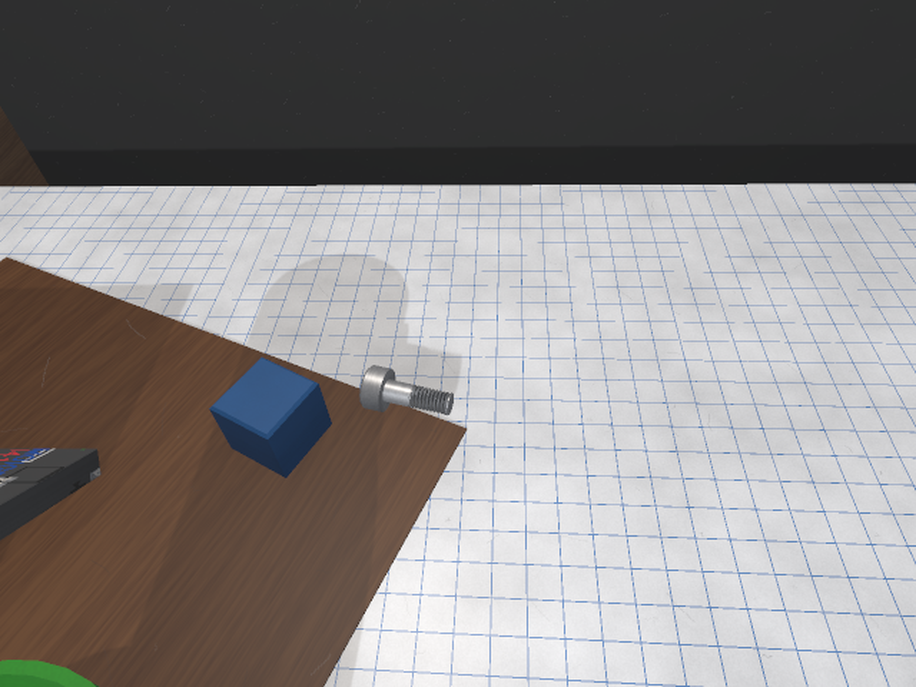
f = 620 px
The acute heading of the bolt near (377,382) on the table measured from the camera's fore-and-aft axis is 70°.
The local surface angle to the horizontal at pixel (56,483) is 89°.
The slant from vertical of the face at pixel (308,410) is 0°.
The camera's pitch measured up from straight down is 43°.
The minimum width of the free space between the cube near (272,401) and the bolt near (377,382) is 1.7 cm.
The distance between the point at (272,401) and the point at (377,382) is 5.1 cm.
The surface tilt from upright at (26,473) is 53°.
